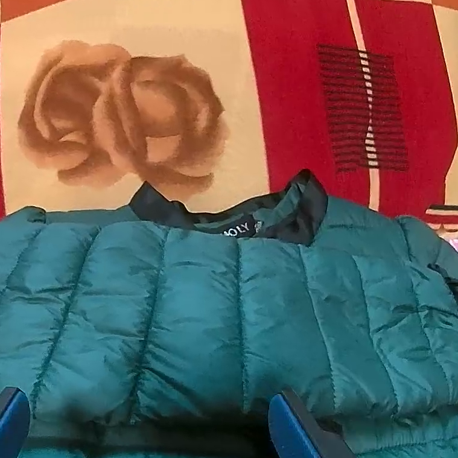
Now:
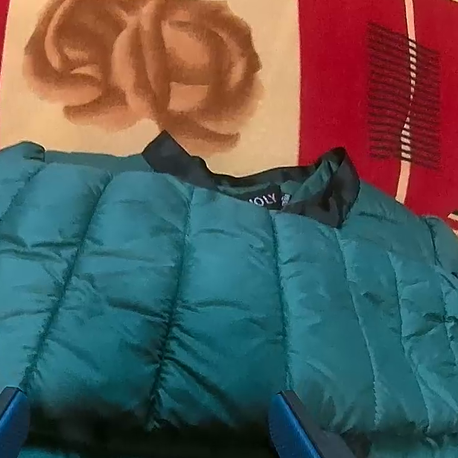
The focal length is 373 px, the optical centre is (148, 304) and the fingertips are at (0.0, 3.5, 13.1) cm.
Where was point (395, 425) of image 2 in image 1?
[358, 408]
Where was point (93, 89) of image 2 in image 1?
[81, 152]
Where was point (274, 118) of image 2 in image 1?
[242, 153]
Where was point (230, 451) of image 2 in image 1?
[207, 439]
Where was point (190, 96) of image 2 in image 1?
[164, 147]
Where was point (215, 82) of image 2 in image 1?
[184, 130]
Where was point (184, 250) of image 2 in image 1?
[157, 282]
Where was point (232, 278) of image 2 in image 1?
[197, 299]
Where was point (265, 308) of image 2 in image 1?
[223, 319]
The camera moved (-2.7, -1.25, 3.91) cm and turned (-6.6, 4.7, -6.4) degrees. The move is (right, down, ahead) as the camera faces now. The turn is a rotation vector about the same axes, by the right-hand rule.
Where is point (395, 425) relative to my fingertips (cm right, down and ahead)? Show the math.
Match in image 1: (358, 408)
Lens distortion: too large to triangulate
Depth ~ 14.3 cm
Right of the camera ~ 11.8 cm
Down from the camera ~ 5.8 cm
Offset = (right, down, depth) - fingertips = (11.8, 5.8, 14.3) - (0.0, 3.5, 13.1) = (11.8, 2.3, 1.2) cm
Between the fingers? no
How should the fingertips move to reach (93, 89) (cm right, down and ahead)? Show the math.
Match in image 1: (81, 152)
Lens distortion: too large to triangulate
Depth ~ 27.0 cm
Right of the camera ~ -4.6 cm
Down from the camera ~ -17.8 cm
Offset = (right, down, depth) - fingertips = (-4.6, -17.8, 27.0) - (0.0, 3.5, 13.1) = (-4.6, -21.3, 13.9) cm
Between the fingers? no
